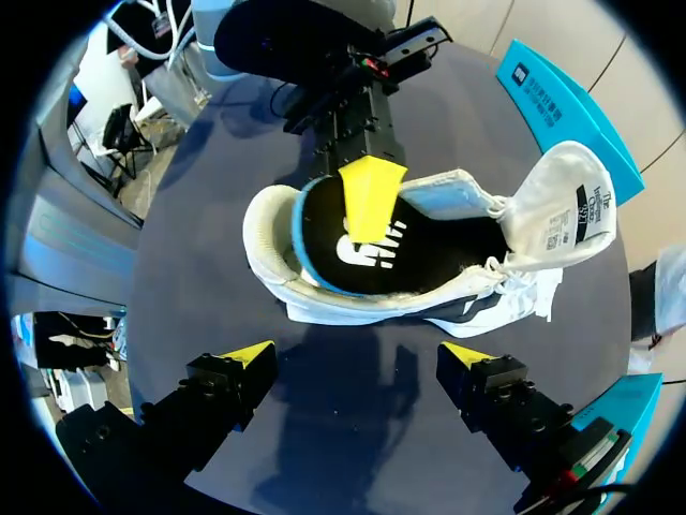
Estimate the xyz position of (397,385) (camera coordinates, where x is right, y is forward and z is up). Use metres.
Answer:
(0.036, 0.184, -0.112)

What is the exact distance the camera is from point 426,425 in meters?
0.173

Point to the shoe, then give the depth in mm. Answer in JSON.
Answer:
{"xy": [323, 302], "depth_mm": 116}

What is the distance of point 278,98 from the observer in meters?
0.274

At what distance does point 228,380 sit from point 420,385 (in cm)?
17.7

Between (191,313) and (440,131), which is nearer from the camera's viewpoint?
(191,313)

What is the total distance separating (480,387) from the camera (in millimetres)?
60

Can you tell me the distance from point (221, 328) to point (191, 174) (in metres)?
0.218

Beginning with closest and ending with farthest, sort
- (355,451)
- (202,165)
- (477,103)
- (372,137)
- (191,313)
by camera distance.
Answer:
(372,137) < (355,451) < (191,313) < (202,165) < (477,103)

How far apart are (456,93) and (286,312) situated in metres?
0.446

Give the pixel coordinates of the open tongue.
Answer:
(568, 205)

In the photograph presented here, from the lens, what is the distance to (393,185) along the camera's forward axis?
10.5 centimetres

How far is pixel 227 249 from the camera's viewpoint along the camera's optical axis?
21.0 centimetres

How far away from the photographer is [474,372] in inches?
2.62

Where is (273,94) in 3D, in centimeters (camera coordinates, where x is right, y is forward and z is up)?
(-14.0, 27.7, 28.0)

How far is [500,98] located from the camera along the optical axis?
31.5 centimetres

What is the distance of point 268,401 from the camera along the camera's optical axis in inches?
6.85

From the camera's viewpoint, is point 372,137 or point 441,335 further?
point 441,335

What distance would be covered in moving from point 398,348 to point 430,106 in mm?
344
